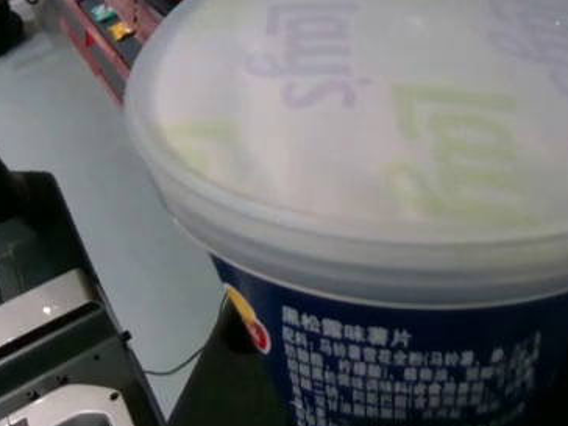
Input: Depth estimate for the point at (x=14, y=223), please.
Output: About 21.9 inches.
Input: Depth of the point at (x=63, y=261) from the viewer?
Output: About 20.5 inches.
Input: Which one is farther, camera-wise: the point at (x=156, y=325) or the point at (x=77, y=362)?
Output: The point at (x=156, y=325).
